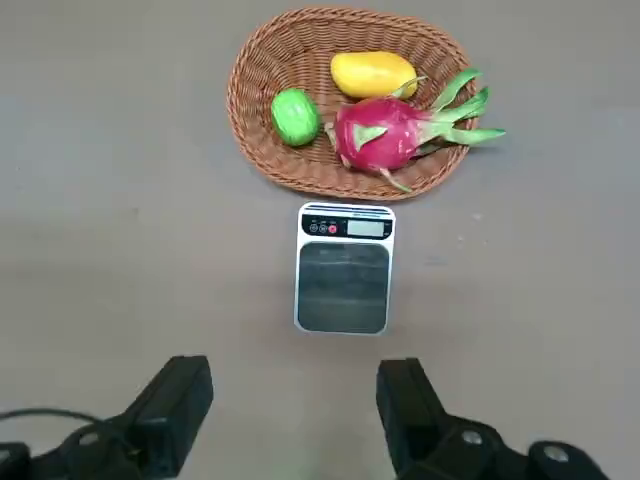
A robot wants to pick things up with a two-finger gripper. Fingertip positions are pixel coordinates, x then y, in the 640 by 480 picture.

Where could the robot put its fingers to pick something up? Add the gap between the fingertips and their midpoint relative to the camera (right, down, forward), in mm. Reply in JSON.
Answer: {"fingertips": [[270, 133], [322, 103]], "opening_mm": 84, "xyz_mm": [-38, -176, 541]}

